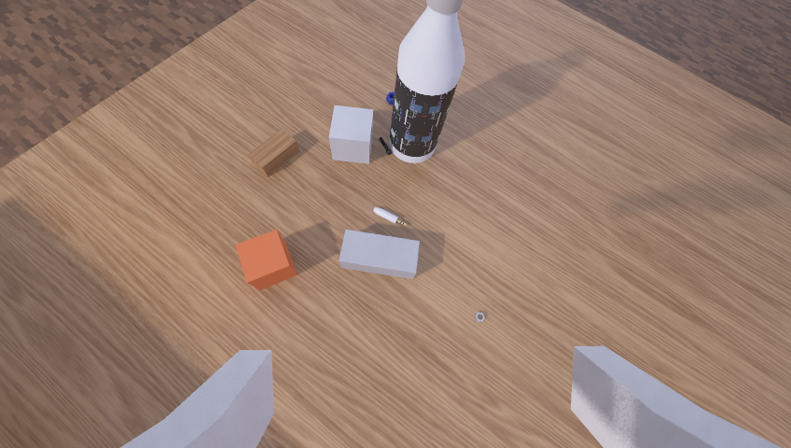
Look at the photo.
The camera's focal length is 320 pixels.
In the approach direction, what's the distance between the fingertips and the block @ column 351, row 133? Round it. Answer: 31 cm
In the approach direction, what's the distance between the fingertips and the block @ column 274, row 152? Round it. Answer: 32 cm
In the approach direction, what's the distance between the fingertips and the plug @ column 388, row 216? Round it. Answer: 31 cm
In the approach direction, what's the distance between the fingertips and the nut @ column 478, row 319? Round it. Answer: 26 cm
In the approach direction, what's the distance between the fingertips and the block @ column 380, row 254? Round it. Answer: 26 cm
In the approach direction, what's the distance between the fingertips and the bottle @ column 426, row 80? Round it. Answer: 23 cm
